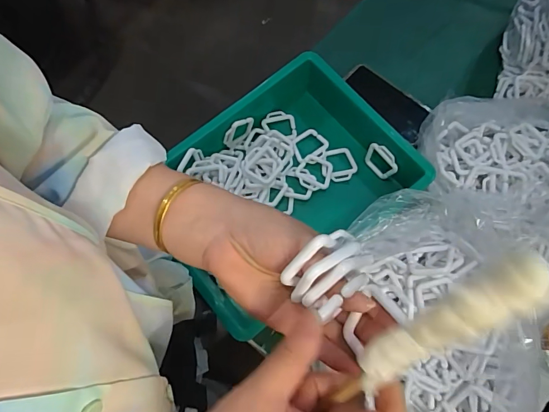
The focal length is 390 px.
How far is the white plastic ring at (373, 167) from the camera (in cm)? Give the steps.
Edge pixels: (369, 145), (396, 173)
Actual size ≈ 5.8 cm
Size in pixels = √((396 - 369)² + (173 - 145)²) = 39 px
Distance = focal length × actual size / size in pixels = 390 × 5.8 / 39 = 58.0 cm
